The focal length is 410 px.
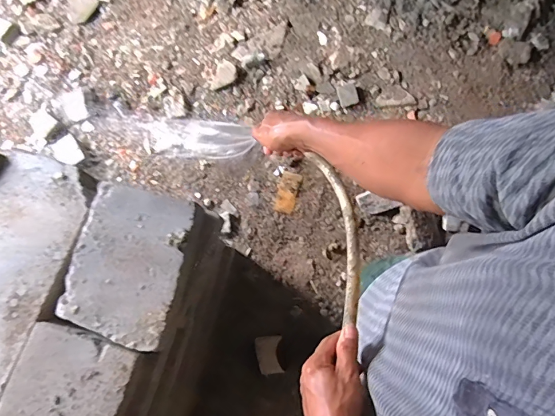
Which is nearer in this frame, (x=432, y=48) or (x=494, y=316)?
(x=494, y=316)

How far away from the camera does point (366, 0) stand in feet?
4.745

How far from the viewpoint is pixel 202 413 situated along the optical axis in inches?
46.31

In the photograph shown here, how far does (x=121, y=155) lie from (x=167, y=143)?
0.518 ft

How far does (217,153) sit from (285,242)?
0.636m

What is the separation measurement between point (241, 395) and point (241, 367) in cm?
7.6

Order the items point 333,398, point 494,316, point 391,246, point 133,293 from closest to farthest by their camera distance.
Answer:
1. point 494,316
2. point 333,398
3. point 133,293
4. point 391,246

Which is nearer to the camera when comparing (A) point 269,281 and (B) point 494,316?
(B) point 494,316

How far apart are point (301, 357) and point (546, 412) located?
110.9 centimetres

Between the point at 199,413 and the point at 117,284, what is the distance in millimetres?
578

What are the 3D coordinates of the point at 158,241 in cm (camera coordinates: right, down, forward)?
(-22.6, 6.6, 81.9)

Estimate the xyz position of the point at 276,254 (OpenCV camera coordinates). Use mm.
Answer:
(1, 148, 1307)

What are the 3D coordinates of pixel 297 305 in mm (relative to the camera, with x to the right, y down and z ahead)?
(68, 304, 1270)

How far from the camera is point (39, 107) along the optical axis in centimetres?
144.6

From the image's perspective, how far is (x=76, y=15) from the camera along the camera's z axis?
151.9cm

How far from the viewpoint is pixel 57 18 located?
151.6 centimetres

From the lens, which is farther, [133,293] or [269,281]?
[269,281]

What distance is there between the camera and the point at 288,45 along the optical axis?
1.438 meters

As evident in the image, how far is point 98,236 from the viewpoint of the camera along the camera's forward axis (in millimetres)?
822

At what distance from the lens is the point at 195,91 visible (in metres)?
1.427

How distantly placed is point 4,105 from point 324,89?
1076 millimetres

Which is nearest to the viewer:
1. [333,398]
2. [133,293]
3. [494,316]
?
[494,316]

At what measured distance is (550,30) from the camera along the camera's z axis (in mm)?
1361
